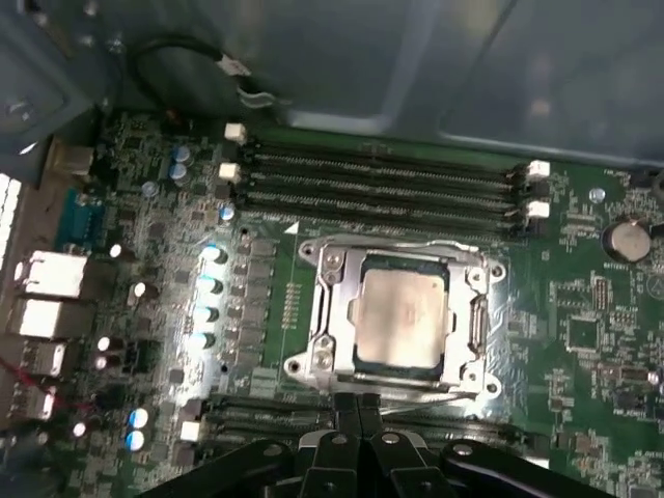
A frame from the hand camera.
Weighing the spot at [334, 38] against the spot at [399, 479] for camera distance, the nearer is the spot at [399, 479].
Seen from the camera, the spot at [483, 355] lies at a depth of 19.1 cm.
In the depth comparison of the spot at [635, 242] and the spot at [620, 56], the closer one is the spot at [620, 56].
